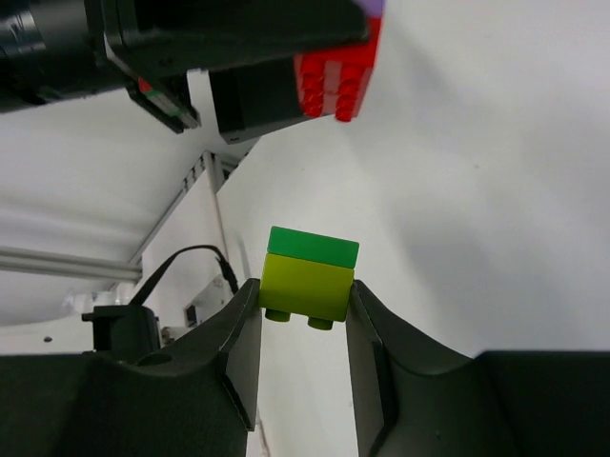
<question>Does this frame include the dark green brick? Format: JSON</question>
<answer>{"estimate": true}</answer>
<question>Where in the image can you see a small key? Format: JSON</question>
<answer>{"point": null}</answer>
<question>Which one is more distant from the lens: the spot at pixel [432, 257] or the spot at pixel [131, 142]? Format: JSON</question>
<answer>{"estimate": "spot at pixel [131, 142]"}</answer>
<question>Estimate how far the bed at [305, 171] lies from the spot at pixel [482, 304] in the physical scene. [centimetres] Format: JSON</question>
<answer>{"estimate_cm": null}</answer>
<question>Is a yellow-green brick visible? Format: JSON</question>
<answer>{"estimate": true}</answer>
